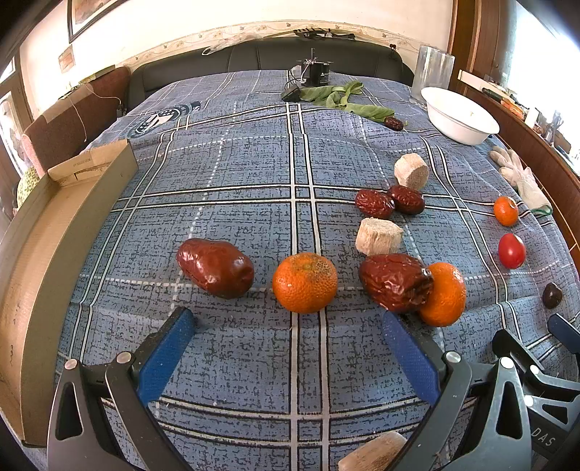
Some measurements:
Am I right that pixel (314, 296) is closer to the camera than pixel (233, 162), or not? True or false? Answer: true
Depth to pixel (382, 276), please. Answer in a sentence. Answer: It's 0.096 m away.
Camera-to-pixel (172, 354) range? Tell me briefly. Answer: 0.080 m from the camera.
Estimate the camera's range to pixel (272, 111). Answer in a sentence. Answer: Its depth is about 0.246 m.
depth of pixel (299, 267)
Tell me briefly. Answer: Maybe 0.102 m.
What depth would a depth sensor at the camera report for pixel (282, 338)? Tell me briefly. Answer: Looks like 0.105 m.
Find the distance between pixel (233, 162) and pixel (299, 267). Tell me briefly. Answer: ~0.137 m
